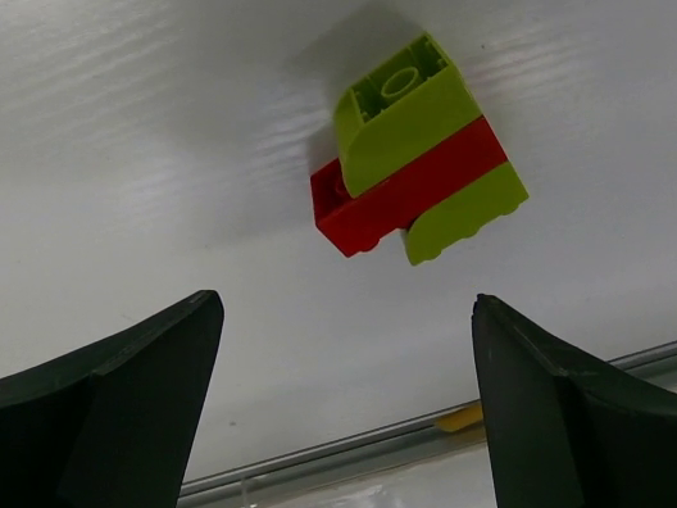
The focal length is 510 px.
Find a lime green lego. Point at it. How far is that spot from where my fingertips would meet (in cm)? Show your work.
Where the fingertips would meet: at (338, 304), depth ≈ 14.9 cm
Lime green lego: at (414, 101), depth ≈ 14.4 cm
Forward = object depth − fingertip depth = 14.4 − 14.9 = -0.5 cm
Right of the fingertips ≈ 2.2 cm
Down from the fingertips ≈ -5.9 cm
Straight-line distance = √(forward² + right² + down²) = √((-0.5)² + 2.2² + (-5.9)²) = 6.3 cm
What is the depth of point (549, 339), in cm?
10.5
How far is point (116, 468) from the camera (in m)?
0.09
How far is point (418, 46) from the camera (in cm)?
16.2
